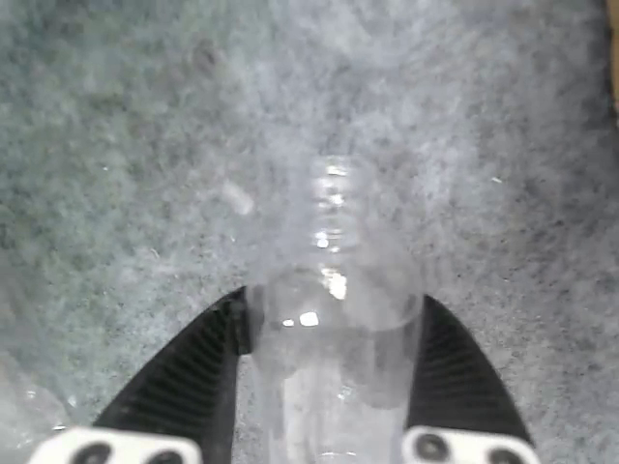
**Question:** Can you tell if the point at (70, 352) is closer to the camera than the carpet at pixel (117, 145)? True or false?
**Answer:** false

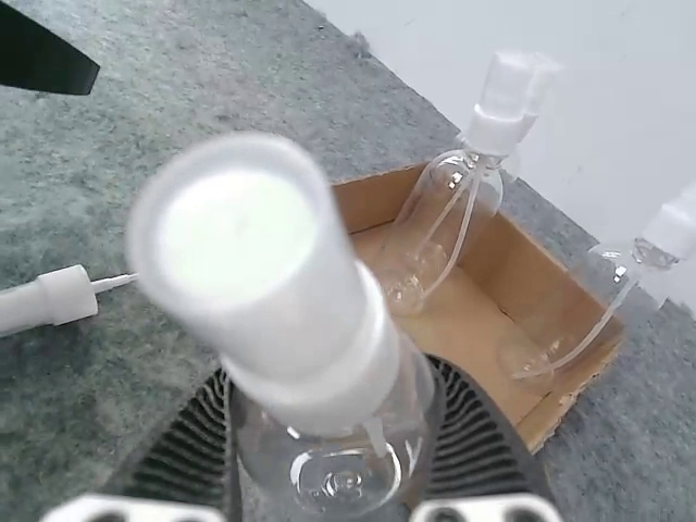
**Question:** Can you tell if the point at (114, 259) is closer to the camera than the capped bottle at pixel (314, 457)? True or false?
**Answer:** false

